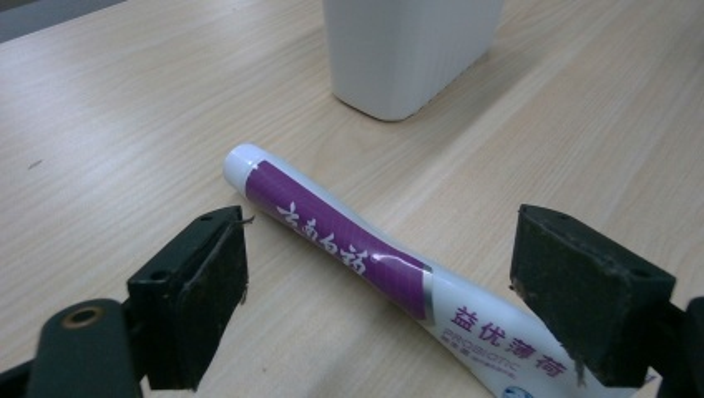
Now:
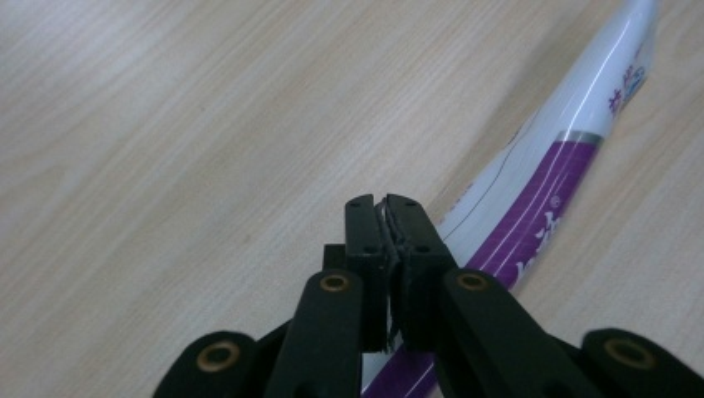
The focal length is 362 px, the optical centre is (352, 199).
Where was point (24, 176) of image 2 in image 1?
out of view
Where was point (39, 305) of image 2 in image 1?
out of view
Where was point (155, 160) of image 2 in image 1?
out of view
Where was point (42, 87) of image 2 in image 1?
out of view
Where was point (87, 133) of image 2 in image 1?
out of view
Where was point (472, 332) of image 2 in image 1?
on the gripper
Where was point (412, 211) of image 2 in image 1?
on the gripper
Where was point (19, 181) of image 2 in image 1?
out of view
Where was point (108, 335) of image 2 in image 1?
out of view
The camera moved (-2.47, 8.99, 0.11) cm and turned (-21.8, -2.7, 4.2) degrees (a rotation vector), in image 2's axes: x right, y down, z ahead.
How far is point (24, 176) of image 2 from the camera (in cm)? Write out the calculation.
In image 1: out of view, so can't triangulate
Depth ≈ 16.3 cm
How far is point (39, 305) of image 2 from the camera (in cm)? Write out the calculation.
In image 1: out of view, so can't triangulate
Depth ≈ 14.4 cm
